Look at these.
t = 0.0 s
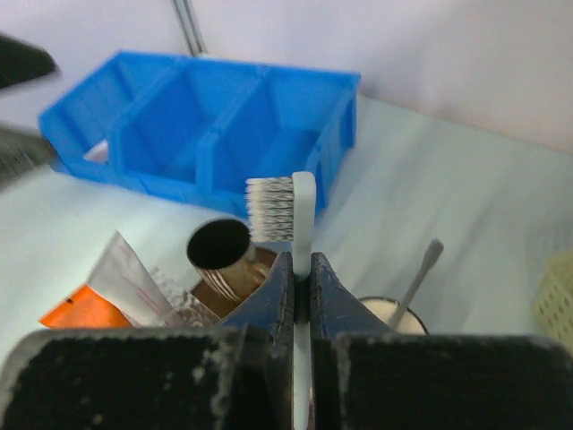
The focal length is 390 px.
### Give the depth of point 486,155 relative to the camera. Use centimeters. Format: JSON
{"estimate_cm": 56.2}

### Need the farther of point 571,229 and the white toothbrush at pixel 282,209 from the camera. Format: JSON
{"estimate": "point 571,229"}

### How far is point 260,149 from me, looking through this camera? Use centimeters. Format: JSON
{"estimate_cm": 63.0}

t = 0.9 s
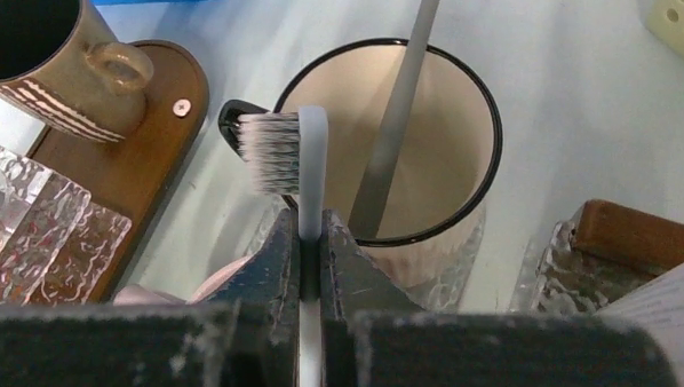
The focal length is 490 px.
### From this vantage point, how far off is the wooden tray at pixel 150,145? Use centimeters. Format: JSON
{"estimate_cm": 28.8}

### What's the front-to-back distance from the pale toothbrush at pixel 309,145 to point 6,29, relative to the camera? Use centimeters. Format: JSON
{"estimate_cm": 14.3}

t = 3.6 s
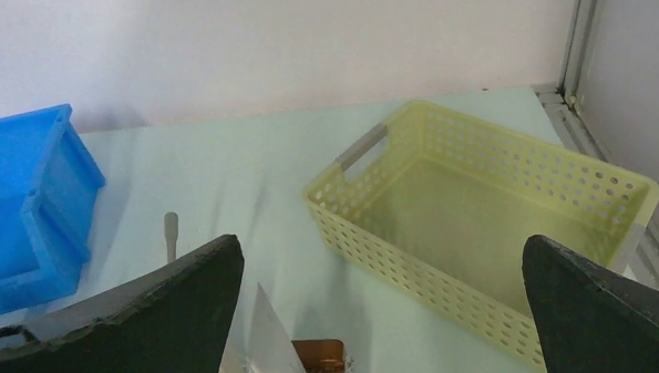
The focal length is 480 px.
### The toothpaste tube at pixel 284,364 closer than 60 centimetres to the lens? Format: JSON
{"estimate": true}

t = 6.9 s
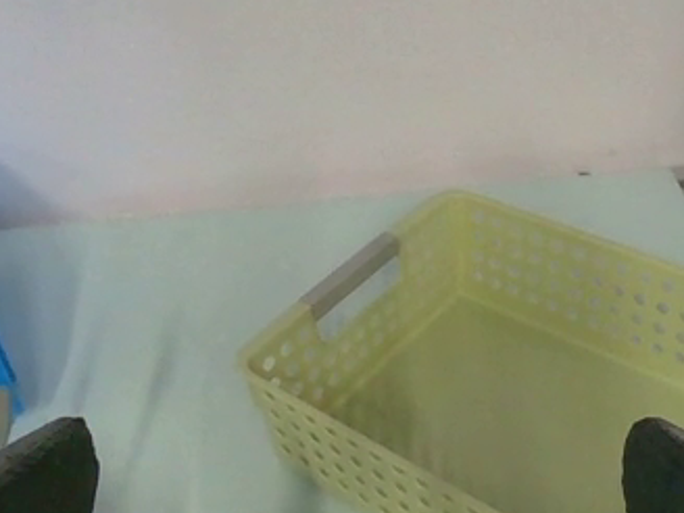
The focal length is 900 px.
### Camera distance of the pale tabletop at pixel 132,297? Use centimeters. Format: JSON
{"estimate_cm": 66.9}

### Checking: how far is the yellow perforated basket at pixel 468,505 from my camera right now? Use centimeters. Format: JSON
{"estimate_cm": 40.1}

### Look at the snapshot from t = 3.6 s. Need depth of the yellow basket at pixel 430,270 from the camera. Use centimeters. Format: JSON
{"estimate_cm": 39.6}

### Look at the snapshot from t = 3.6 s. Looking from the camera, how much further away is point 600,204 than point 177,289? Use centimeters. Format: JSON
{"estimate_cm": 36.2}

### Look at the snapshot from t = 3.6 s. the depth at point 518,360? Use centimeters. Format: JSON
{"estimate_cm": 39.5}

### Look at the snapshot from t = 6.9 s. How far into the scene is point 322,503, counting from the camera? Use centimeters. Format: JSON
{"estimate_cm": 49.9}

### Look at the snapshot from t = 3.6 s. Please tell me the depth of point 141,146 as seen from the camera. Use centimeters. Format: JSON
{"estimate_cm": 73.1}

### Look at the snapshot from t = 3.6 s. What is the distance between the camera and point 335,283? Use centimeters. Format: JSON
{"estimate_cm": 49.3}

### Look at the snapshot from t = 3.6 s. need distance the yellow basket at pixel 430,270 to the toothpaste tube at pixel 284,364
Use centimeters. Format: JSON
{"estimate_cm": 15.8}

